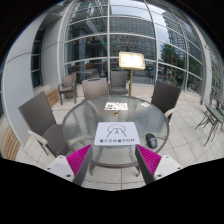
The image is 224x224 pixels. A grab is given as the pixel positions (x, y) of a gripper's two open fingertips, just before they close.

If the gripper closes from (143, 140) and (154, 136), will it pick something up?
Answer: Yes

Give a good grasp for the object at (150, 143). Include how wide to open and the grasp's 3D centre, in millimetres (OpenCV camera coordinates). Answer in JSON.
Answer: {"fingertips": [[145, 143], [157, 141]], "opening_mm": 81, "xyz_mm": [232, 180, 452]}

